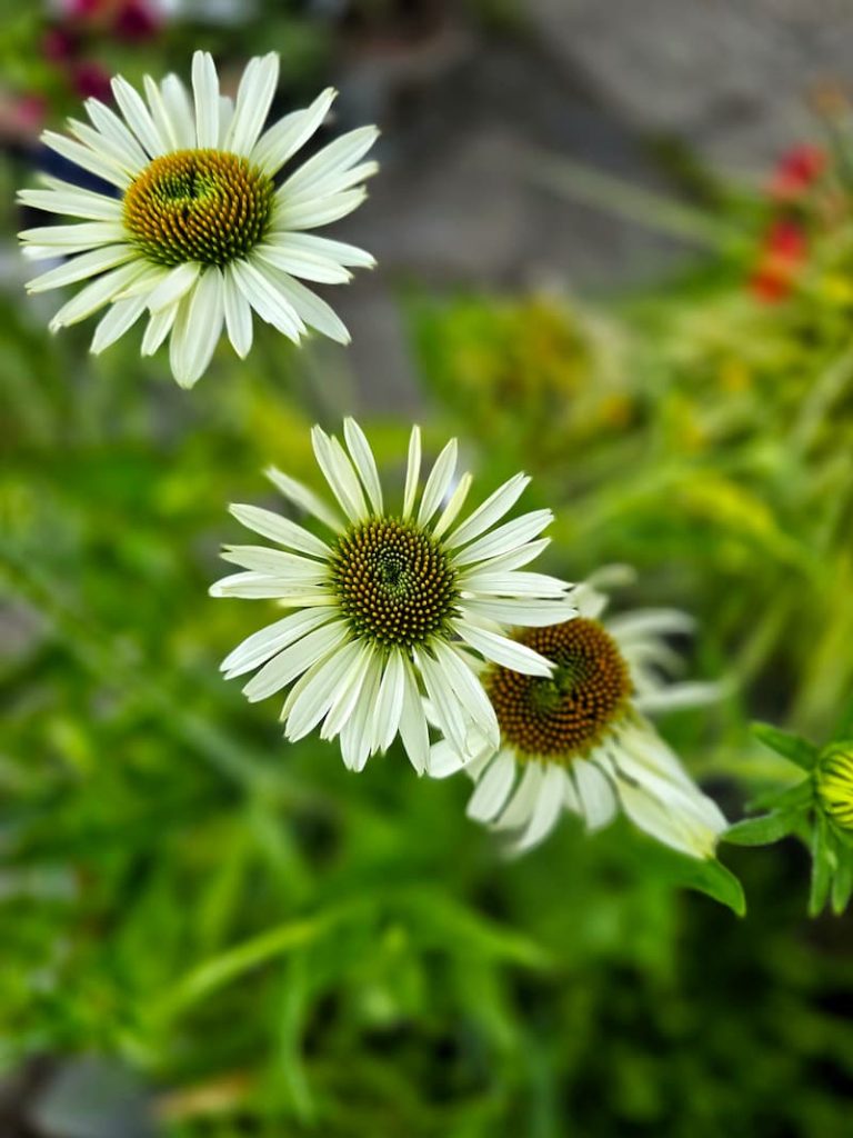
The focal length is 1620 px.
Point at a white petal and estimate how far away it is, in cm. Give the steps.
Pixel: (271, 590)
Opposite edges: (214, 581), (334, 600)
Apparent span = √((334 − 214)² + (600 − 581)²) = 121 px
True span ≈ 2.6 cm
Depth = focal length × true span ÷ apparent span = 1620 × 2.6 ÷ 121 = 34.8 cm
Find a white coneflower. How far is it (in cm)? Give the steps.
Pixel: (391, 600)
Opposite edges: (224, 661), (545, 546)
Apparent span = √((545 − 224)² + (661 − 546)²) = 341 px
True span ≈ 7.4 cm
Depth = focal length × true span ÷ apparent span = 1620 × 7.4 ÷ 341 = 35.2 cm
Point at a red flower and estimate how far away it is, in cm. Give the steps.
Pixel: (779, 262)
Opposite edges: (764, 302), (794, 222)
Apparent span = √((794 − 764)² + (302 − 222)²) = 85 px
True span ≈ 4.1 cm
Depth = focal length × true span ÷ apparent span = 1620 × 4.1 ÷ 85 = 78.1 cm
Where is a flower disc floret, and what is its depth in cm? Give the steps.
Pixel: (198, 207)
Opposite edges: (124, 216), (272, 199)
Apparent span = √((272 − 124)² + (216 − 199)²) = 149 px
True span ≈ 3.4 cm
Depth = focal length × true span ÷ apparent span = 1620 × 3.4 ÷ 149 = 37.0 cm
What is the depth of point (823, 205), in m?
0.761
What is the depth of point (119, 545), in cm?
79.7
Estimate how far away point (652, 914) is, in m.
0.653
